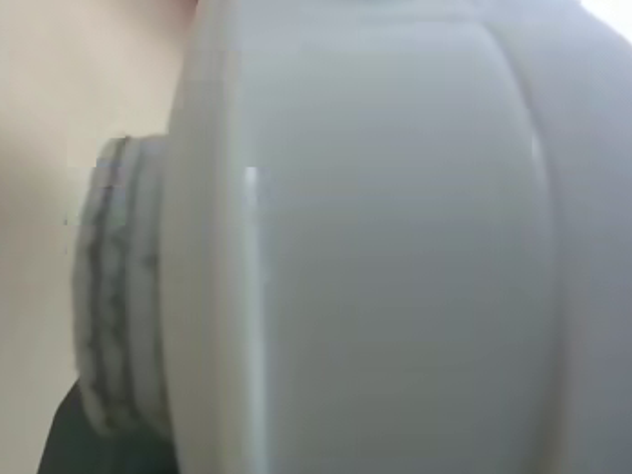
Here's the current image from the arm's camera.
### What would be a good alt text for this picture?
A blurry close-up of a smooth, pale rounded object with a ridged grey part on its left side.

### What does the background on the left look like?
Plain beige, with a dark area below

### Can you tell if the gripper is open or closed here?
No, it can't be told

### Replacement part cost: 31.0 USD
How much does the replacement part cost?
The replacement part costs 31.0 USD.

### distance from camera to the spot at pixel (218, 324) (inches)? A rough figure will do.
2

